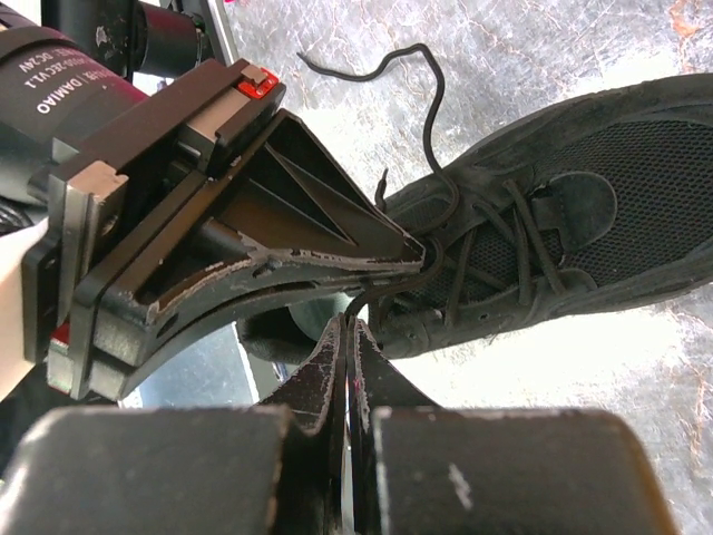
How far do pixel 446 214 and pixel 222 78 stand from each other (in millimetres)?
106

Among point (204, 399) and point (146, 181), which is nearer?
point (146, 181)

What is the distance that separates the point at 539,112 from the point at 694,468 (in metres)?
0.190

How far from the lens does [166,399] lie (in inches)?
24.52

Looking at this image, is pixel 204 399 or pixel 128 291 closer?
pixel 128 291

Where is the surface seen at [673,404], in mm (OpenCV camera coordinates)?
(157, 67, 213)

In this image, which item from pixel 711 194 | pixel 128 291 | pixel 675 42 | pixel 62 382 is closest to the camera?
pixel 128 291

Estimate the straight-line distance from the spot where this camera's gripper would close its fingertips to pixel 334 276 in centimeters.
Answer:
1.9

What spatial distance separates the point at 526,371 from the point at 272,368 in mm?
256

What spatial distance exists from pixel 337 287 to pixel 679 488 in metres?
0.206

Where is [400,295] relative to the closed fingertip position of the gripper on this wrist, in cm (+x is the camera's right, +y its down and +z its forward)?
(2.2, -0.9, 4.0)

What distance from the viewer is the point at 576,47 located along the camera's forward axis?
22.0 centimetres

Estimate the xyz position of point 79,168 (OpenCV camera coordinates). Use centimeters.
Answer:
(-5.3, -1.9, 8.3)

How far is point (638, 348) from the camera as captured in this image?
21.9cm

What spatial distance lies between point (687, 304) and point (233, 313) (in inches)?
8.11

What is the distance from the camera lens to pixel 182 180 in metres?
0.116

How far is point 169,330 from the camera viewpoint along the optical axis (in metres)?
0.107

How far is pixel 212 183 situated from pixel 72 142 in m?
0.037

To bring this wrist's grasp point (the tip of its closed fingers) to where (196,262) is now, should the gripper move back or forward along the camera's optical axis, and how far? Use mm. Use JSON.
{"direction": "back", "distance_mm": 32}

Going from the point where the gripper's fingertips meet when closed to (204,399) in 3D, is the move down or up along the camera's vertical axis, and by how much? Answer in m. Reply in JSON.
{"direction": "down", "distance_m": 0.143}

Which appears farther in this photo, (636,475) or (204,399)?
(204,399)

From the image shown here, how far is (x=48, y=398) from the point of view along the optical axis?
45.0 centimetres

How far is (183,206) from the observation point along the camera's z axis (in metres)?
0.111

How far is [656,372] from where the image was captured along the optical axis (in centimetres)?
21.5

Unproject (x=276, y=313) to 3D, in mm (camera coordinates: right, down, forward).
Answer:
(-48, 28, 272)

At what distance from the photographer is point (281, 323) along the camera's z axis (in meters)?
0.269

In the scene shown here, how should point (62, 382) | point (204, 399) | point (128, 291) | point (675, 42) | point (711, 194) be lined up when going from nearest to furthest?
point (128, 291) → point (62, 382) → point (711, 194) → point (675, 42) → point (204, 399)
